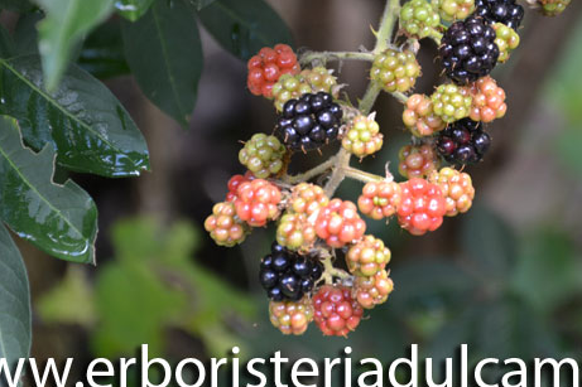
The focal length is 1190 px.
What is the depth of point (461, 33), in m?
0.27
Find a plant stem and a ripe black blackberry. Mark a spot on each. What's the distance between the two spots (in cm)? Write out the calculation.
Plant stem: at (378, 47), depth ≈ 27.8 cm
Ripe black blackberry: at (469, 49), depth ≈ 27.0 cm
Gap in the image plane ≈ 2.1 cm
Depth gap = 27.8 - 27.0 = 0.8 cm
Total distance = √(gap in the image plane² + depth gap²) = √(2.1² + 0.8²) = 2.2 cm
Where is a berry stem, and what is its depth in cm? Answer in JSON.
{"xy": [336, 56], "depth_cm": 27.9}
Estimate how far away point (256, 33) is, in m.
0.35
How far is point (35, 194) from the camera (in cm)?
28.0
